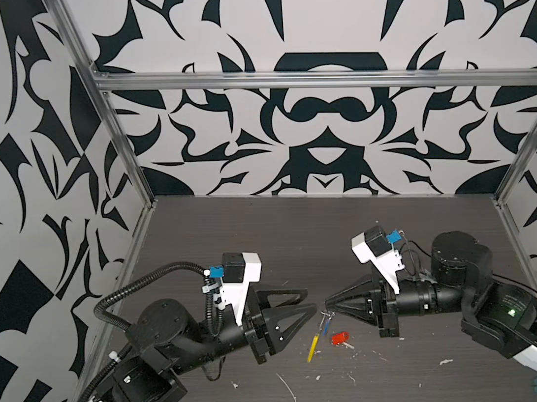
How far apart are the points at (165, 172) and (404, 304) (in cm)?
95.8
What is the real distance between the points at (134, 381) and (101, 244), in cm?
66.6
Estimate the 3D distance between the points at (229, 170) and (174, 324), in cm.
82.8
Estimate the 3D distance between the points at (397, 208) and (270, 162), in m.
0.444
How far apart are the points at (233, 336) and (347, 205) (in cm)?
81.4
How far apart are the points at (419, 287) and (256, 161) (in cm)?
77.8
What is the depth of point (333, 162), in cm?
116.7
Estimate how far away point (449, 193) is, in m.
1.276
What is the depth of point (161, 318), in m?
0.431
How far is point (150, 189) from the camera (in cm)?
124.8
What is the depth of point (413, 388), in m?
0.853
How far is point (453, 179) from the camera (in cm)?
122.3
